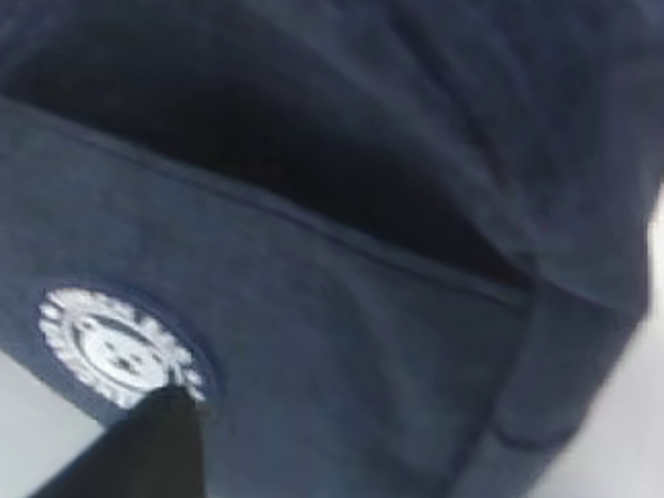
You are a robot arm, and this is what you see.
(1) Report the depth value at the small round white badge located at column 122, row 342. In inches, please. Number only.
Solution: 7.4
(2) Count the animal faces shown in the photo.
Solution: There is one animal face.
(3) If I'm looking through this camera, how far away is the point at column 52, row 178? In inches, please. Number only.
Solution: 6.4
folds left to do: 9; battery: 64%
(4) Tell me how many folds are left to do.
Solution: There are 9 folds left to do.
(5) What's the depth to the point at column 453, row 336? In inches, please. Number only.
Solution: 5.6
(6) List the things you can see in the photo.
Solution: I can see a dark navy fabric item with a pocket-like opening, a round emblem, a dark gripper tip and a pale surface.
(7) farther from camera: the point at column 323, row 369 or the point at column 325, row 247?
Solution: point at column 323, row 369
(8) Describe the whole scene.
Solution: A close, slightly blurry view shows dark navy fabric with a pocket-like opening running across it. A round emblem with white markings sits at the lower left, next to a dark gripper tip. Pale surface shows at the lower left and along the right side.
